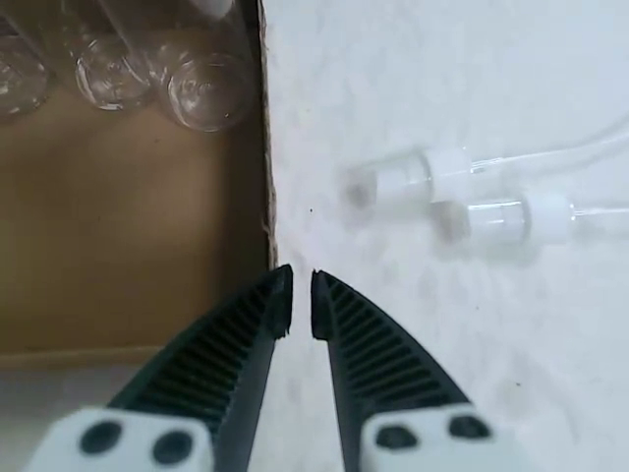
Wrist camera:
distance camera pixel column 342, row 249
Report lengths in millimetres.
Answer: ~192 millimetres
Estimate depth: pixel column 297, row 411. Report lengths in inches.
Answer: ~6.8 inches
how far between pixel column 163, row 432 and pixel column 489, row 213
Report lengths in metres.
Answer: ~0.153 metres
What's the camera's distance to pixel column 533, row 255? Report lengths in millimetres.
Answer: ~192 millimetres
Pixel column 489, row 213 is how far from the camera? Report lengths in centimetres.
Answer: ~18.4 centimetres
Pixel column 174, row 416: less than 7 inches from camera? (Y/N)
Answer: Y
